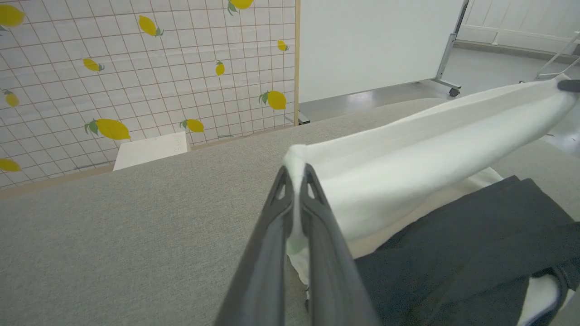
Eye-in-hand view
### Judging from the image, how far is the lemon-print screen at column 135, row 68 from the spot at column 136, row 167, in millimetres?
That's roughly 483 millimetres.

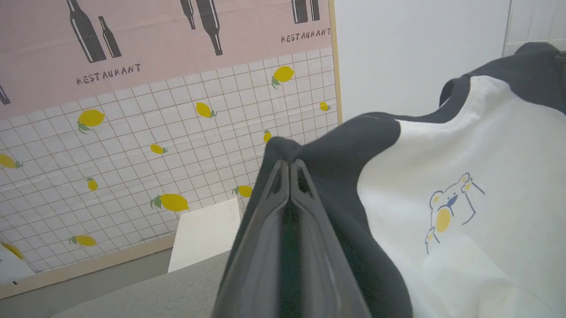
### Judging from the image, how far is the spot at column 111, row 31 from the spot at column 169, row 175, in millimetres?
That's roughly 449 millimetres.

